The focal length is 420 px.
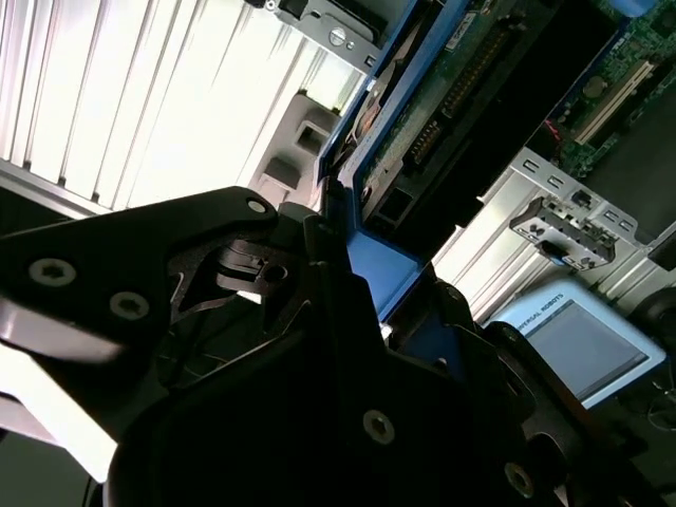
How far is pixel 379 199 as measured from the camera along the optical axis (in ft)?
0.429

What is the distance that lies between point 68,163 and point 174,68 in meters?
0.176

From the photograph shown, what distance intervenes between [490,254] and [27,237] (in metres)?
0.512

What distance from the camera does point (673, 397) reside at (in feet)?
5.425

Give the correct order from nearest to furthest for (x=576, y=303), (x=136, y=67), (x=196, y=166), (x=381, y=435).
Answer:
(x=381, y=435) → (x=136, y=67) → (x=196, y=166) → (x=576, y=303)

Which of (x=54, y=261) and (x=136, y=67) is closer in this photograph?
(x=54, y=261)

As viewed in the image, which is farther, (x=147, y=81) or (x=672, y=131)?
(x=147, y=81)

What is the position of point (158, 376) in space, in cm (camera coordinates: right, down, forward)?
(-3.0, 2.1, 7.1)

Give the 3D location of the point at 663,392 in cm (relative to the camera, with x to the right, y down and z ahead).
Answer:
(131.0, 56.5, 165.4)

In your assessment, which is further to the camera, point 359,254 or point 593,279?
point 593,279

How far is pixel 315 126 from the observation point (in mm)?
400

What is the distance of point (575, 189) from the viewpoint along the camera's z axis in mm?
288

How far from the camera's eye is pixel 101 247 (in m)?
0.075

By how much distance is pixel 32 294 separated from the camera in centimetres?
6.2

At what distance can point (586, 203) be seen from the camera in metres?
0.290

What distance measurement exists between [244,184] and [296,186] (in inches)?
2.97

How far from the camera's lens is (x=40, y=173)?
0.481 m

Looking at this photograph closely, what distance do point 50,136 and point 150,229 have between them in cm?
48.4

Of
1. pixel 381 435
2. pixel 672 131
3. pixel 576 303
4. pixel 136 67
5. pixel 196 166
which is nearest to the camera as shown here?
pixel 381 435

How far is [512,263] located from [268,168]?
1.058ft

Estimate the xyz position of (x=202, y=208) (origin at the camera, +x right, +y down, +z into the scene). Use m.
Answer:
(-0.031, -0.010, 0.097)

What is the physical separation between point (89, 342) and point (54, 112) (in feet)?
1.624

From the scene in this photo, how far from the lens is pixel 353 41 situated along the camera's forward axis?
0.246 m
